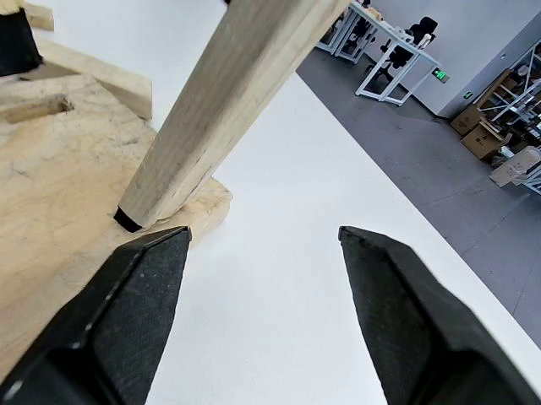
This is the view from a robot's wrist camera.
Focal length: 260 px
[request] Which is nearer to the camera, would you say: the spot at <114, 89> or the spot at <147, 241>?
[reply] The spot at <147, 241>.
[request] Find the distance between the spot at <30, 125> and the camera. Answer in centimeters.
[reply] 14.1 cm.
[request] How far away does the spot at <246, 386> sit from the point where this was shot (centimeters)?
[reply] 13.7 cm.
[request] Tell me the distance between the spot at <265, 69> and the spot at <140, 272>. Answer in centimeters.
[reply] 7.1 cm.
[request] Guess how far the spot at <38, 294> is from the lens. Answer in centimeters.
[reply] 9.9 cm.
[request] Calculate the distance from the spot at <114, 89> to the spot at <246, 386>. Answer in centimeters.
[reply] 23.3 cm.
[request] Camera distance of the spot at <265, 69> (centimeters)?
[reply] 8.2 cm.
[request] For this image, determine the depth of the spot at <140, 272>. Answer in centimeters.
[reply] 6.7 cm.
